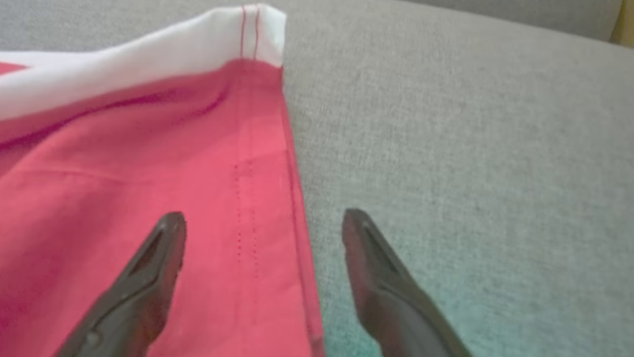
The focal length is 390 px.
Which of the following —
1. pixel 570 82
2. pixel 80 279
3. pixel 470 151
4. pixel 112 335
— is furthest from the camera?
pixel 570 82

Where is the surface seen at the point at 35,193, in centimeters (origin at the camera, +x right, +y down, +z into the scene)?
(-8.1, 0.4, 10.1)

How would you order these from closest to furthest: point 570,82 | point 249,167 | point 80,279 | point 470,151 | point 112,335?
point 112,335
point 80,279
point 249,167
point 470,151
point 570,82

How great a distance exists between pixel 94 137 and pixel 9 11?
5.03 inches

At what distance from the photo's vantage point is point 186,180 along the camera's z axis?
125 millimetres

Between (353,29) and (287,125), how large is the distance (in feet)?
0.27

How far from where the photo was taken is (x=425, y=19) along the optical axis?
0.700ft

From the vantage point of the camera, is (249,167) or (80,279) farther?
(249,167)

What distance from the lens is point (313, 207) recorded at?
0.13 metres

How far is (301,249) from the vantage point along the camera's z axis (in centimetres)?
11.5

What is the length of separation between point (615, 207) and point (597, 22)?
11.61 inches

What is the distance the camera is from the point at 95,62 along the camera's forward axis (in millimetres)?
118

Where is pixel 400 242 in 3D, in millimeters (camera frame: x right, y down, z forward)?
(27, 21, 131)

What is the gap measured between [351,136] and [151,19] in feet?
0.39

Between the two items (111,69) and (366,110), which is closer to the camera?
(111,69)

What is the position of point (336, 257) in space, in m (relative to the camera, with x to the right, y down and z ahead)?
(0.006, 0.025, 0.124)

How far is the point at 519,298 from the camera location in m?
0.13

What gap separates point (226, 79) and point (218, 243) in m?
0.07

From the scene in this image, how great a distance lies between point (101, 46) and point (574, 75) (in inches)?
8.60

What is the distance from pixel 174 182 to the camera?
124 millimetres

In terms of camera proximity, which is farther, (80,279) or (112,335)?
(80,279)

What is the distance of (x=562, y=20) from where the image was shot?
360 mm

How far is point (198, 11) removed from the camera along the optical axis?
0.634 feet
